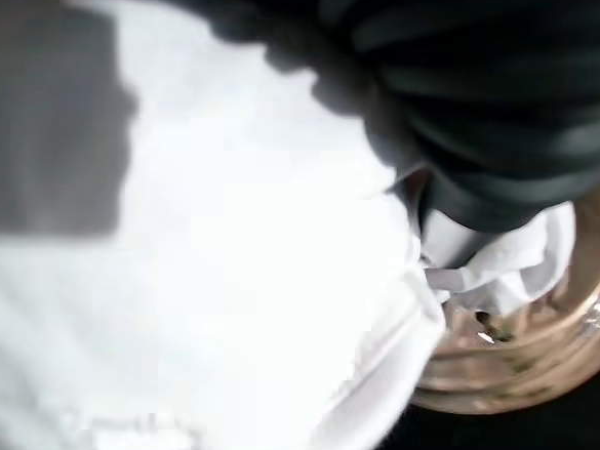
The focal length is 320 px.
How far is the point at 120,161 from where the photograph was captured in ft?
0.275

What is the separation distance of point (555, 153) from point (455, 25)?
0.038m

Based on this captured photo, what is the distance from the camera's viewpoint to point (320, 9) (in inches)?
3.29

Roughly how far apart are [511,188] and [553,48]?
3.8 cm

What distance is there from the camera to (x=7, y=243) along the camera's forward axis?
0.260 ft

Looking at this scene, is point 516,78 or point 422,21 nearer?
point 422,21

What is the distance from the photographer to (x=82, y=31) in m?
0.085

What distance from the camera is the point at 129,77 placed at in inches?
3.37

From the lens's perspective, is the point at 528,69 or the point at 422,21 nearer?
the point at 422,21

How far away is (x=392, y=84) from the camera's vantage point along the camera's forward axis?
3.20 inches

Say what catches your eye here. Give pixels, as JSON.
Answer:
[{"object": "cloth", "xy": [218, 295]}]

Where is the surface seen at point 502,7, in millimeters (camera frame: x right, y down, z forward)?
(39, -42, 66)

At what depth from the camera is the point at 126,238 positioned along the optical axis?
0.080 m

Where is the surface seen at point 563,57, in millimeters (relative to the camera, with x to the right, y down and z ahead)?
(69, -44, 88)

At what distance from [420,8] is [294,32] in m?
0.034

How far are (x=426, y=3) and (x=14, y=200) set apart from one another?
0.104 meters

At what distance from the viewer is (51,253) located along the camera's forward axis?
0.262 ft
